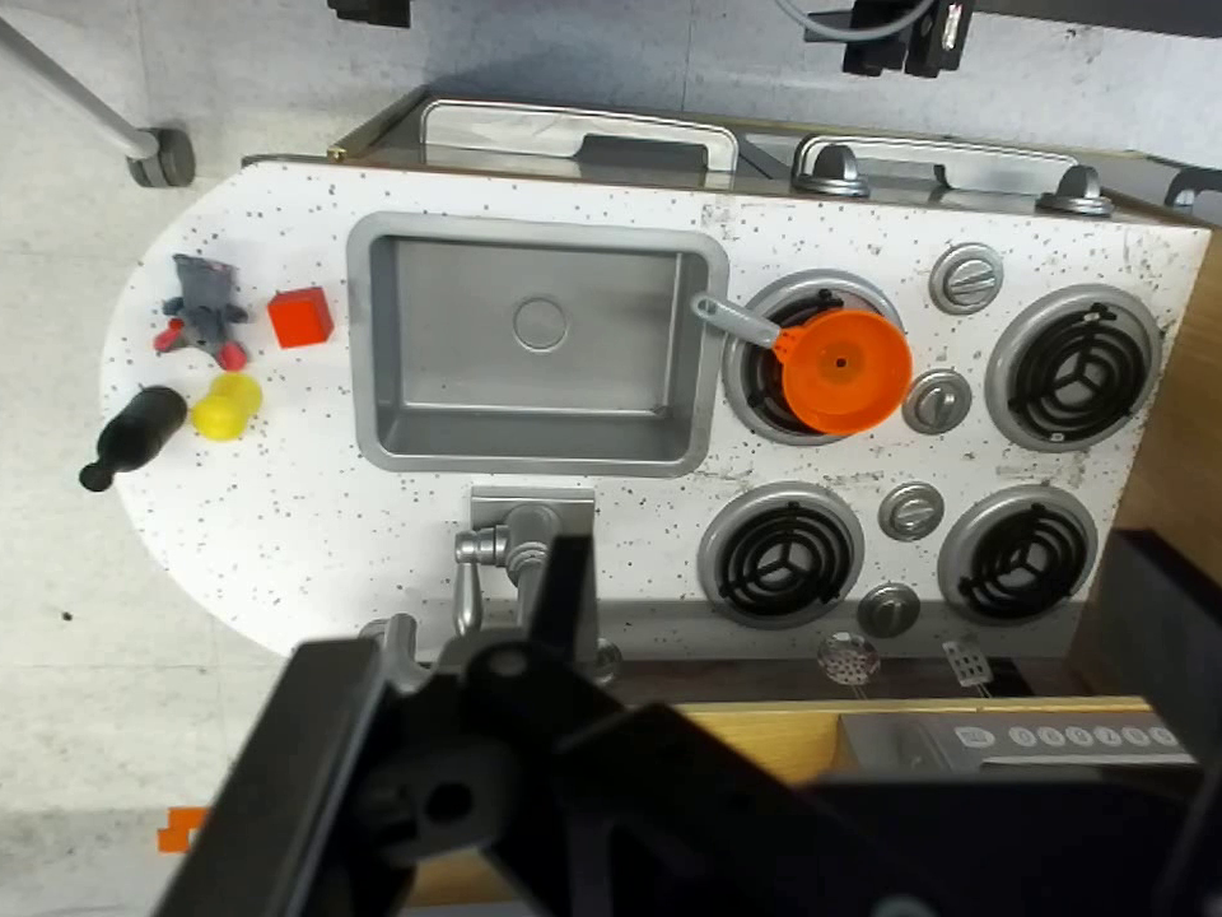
The width across the burner at (782, 545) works out to 129 millimeters.
The z-distance from the camera to the burner at (782, 545) is 728 millimeters.
From where the picture was taken, the black bottle is about 585 millimeters away.
Straight-line distance, the black bottle at (138, 431) to the burner at (782, 545): 449 millimeters.
